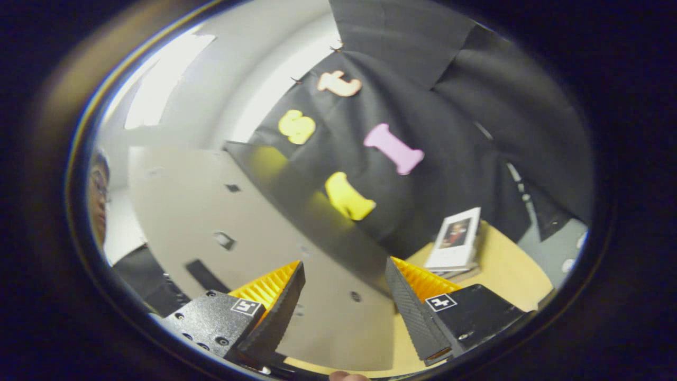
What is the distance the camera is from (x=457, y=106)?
24.86 inches

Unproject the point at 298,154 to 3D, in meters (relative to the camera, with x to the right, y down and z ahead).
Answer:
(-0.240, -0.380, 1.050)

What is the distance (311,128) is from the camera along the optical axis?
0.995 metres

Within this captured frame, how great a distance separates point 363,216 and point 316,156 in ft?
1.644

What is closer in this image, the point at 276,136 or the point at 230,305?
the point at 230,305

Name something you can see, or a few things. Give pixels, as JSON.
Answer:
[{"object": "cabinet door", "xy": [212, 223]}]

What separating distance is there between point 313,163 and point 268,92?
84.7 cm

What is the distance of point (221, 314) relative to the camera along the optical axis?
0.053 metres

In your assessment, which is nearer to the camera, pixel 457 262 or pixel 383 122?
pixel 457 262

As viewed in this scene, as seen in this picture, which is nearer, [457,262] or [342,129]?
[457,262]

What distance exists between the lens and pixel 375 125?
87.9cm

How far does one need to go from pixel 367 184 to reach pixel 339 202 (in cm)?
20.4

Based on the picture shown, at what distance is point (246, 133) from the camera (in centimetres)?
119.7

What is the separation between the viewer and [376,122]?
87.1cm

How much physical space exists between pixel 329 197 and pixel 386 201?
336 mm

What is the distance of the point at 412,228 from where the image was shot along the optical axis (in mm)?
962

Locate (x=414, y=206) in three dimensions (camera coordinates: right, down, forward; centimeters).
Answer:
(44.7, -0.5, 92.3)

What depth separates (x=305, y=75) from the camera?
0.909 meters
